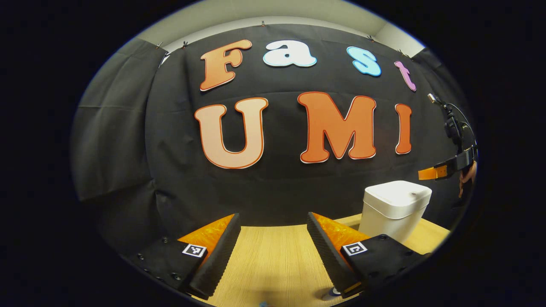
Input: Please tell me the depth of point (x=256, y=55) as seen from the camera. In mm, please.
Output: 334
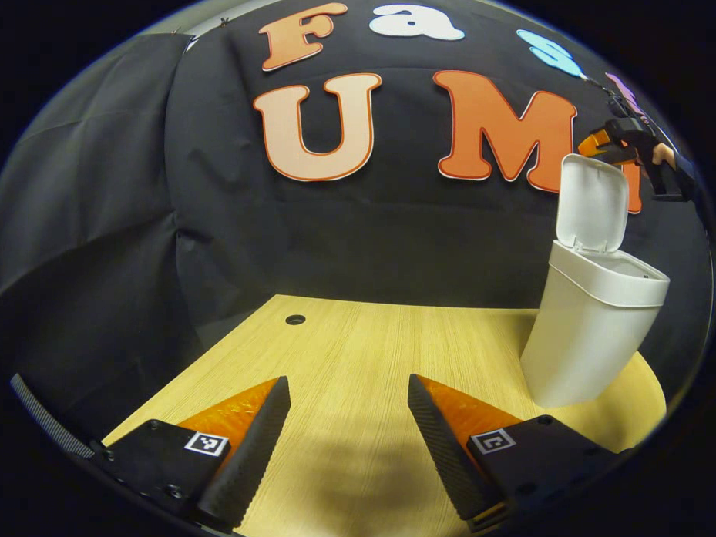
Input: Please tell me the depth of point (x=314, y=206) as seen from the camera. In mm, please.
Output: 551
